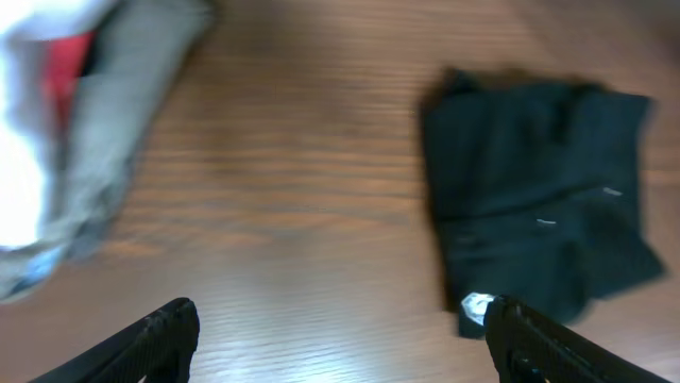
the white garment at x=38, y=20 vertical misalignment, end effector frame - up by 7 cm
left or right the black garment at x=529, y=145 - right
the white garment at x=38, y=20 range from camera - 14 cm
